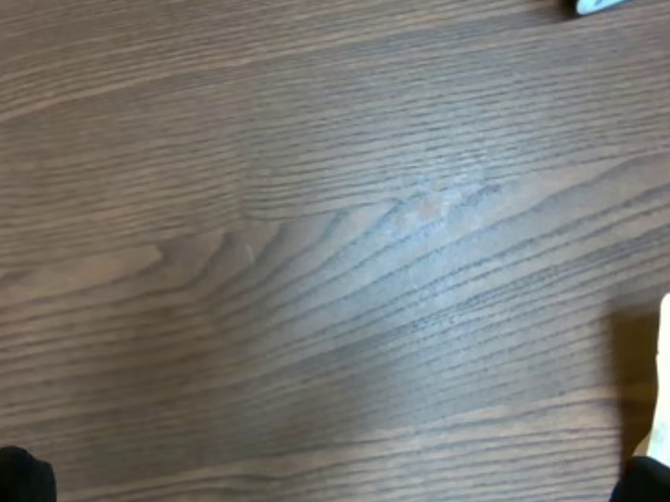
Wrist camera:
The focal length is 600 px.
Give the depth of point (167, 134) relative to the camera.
32.6 centimeters

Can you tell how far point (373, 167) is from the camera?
32.7 centimeters

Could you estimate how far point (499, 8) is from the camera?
33.5 centimeters

